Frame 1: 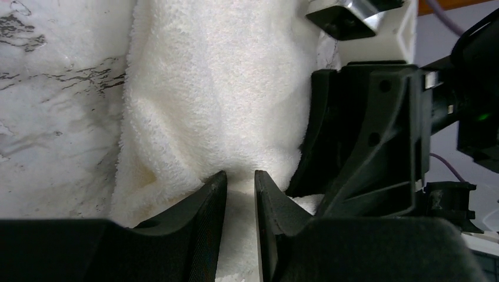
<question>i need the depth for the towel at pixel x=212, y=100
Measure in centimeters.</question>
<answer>13.0cm</answer>
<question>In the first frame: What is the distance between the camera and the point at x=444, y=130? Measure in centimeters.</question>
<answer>67.4cm</answer>
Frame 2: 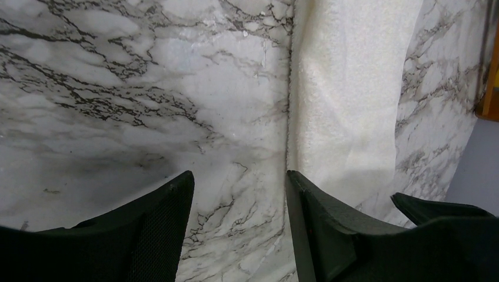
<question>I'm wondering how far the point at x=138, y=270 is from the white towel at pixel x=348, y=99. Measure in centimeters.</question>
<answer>20.1cm</answer>
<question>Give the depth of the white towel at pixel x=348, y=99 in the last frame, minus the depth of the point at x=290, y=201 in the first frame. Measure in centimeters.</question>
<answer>12.4cm</answer>
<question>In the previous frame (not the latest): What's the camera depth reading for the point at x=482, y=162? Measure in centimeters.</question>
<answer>23.2cm</answer>
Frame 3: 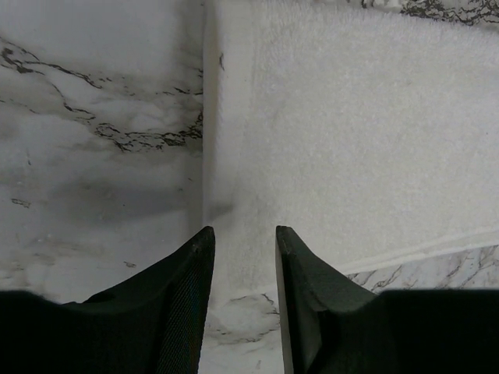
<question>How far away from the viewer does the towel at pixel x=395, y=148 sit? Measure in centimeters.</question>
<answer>19.4cm</answer>
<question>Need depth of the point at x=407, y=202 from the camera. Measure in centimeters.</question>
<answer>21.9cm</answer>
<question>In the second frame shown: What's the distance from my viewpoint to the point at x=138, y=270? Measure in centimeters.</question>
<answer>7.6cm</answer>
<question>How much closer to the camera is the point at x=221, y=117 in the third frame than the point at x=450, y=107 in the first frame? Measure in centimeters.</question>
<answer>4.7cm</answer>
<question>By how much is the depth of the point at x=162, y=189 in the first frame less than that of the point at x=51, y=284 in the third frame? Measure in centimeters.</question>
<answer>4.1cm</answer>
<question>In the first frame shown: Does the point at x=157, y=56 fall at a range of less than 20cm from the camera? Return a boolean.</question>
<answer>true</answer>
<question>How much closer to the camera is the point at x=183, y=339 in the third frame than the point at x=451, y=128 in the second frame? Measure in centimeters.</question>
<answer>40.4cm</answer>
